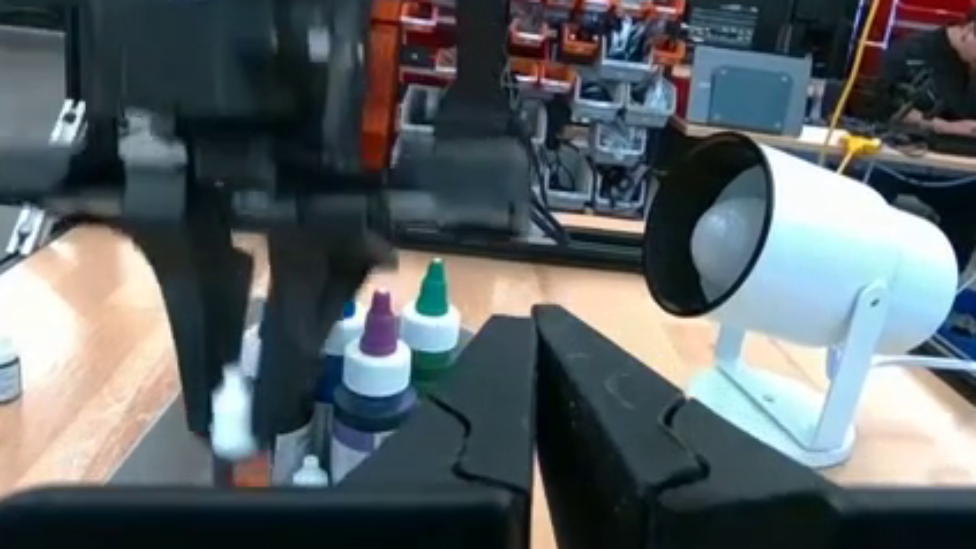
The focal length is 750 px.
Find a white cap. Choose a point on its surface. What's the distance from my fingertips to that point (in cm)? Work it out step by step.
Where the fingertips would meet: pixel (532, 331), depth ≈ 10.9 cm
White cap: pixel (231, 439), depth ≈ 23.9 cm
Forward = object depth - fingertip depth = 23.9 - 10.9 = 13.0 cm
Right of the fingertips ≈ -8.3 cm
Down from the fingertips ≈ 5.7 cm
Straight-line distance = sqrt(forward^2 + right^2 + down^2) = sqrt(13.0^2 + (-8.3)^2 + 5.7^2) = 16.4 cm
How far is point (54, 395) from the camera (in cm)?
41.8
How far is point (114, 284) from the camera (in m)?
0.566
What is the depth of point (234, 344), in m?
0.255
